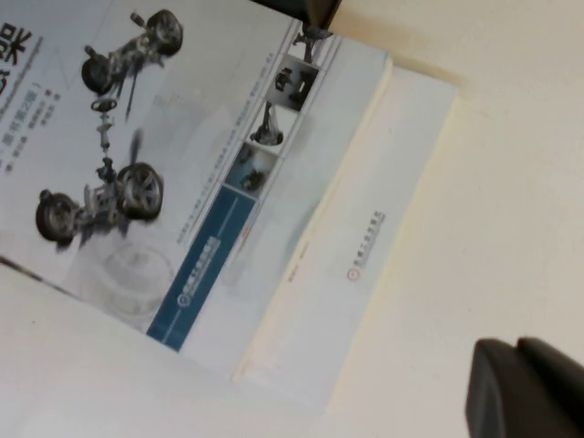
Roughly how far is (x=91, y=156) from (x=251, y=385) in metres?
0.15

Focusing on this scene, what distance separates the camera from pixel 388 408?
11.06 inches

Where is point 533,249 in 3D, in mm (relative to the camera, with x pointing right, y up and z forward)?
(123, -9, 281)

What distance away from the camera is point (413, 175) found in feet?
0.95

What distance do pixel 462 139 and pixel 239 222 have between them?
12.4 cm

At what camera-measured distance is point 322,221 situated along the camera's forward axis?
29.1cm

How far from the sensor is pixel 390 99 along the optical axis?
0.964 feet

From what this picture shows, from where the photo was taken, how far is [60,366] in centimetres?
29.9

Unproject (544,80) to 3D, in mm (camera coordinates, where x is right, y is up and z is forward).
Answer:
(132, 78, 289)

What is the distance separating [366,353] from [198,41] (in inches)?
7.29

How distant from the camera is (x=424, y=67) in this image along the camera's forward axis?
297 mm

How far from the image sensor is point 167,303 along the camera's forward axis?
11.15 inches

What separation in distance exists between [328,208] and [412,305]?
0.07 meters

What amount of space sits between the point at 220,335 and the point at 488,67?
19.8cm

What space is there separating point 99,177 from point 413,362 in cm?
18.9

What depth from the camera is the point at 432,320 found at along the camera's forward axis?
0.28m

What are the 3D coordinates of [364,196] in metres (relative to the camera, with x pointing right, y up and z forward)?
(0.039, 0.018, 0.289)

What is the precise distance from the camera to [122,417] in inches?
11.56
